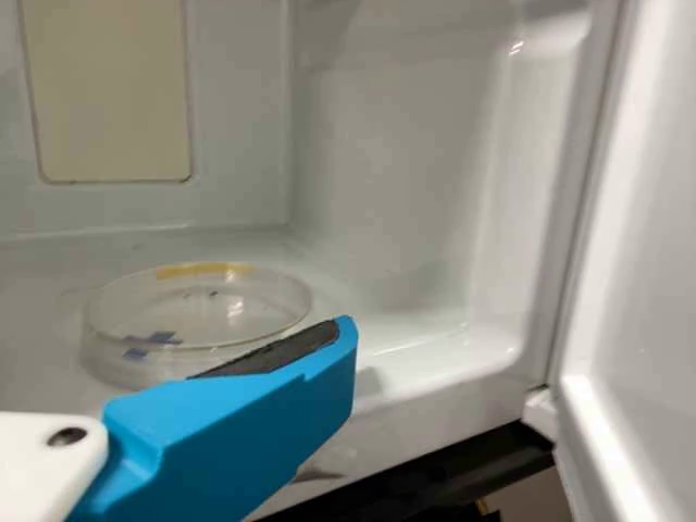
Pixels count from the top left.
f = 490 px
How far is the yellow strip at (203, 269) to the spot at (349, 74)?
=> The yellow strip at (203, 269) and the spot at (349, 74) are 0.162 m apart.
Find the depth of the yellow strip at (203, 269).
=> The photo places the yellow strip at (203, 269) at a depth of 0.286 m.
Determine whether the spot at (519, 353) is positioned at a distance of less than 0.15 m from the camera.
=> No.
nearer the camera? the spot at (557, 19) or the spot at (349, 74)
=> Between the spot at (349, 74) and the spot at (557, 19), the nearer to the camera turns out to be the spot at (557, 19).
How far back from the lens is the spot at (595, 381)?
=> From where the picture was taken, the spot at (595, 381) is about 0.185 m away.
